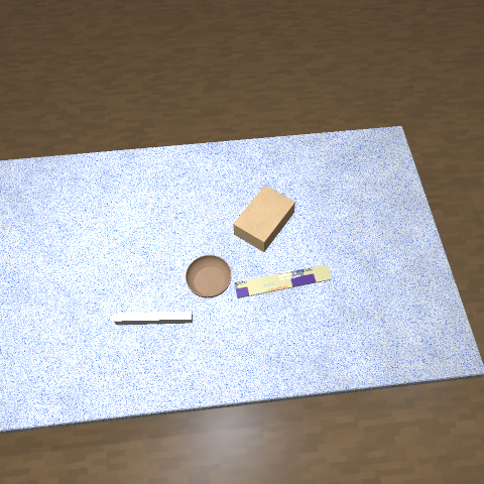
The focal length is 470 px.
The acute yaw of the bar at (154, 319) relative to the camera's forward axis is 87°.
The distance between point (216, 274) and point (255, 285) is 8.2cm.
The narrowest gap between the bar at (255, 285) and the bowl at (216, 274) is 1.4cm.
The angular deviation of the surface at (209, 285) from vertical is 90°.
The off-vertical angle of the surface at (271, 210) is 90°.
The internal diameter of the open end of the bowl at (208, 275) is 8.6cm.
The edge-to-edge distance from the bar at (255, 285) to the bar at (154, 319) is 9.2cm.
